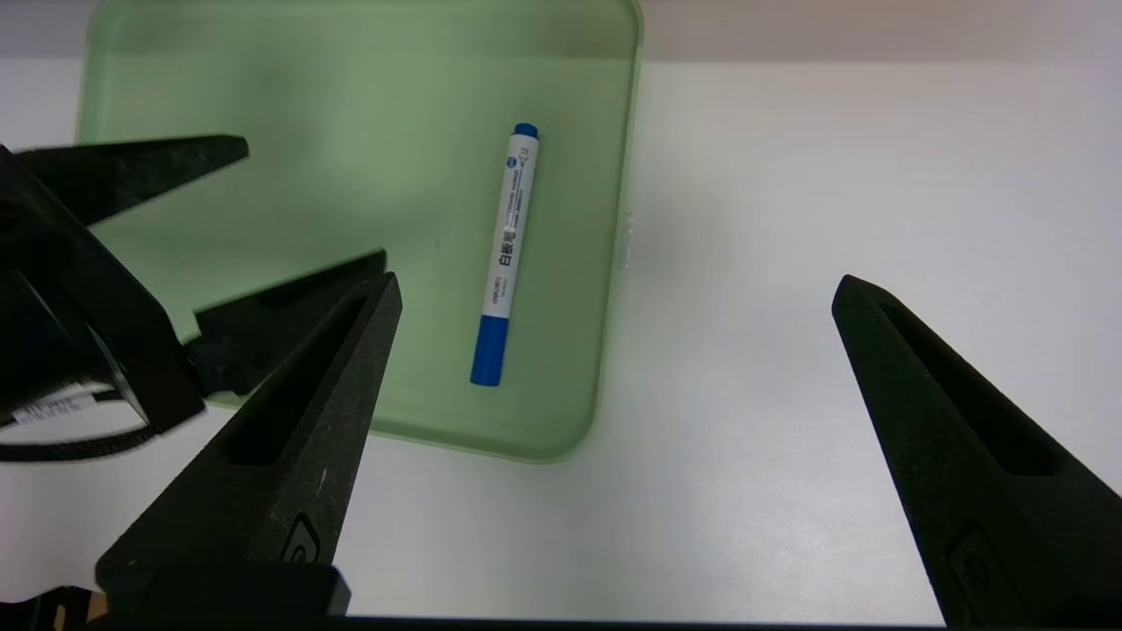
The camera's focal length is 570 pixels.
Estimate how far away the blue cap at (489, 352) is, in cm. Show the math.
Physical size: about 3.7 cm
Edge pixels: (484, 385), (495, 317)
Apparent size = sqrt((495 - 484)^2 + (385 - 317)^2) = 69 px
Distance from the camera = focal length * physical size / apparent size = 570 * 3.7 / 69 = 30.6 cm
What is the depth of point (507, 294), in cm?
31.0
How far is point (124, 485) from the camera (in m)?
0.380
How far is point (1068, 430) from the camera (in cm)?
26.1
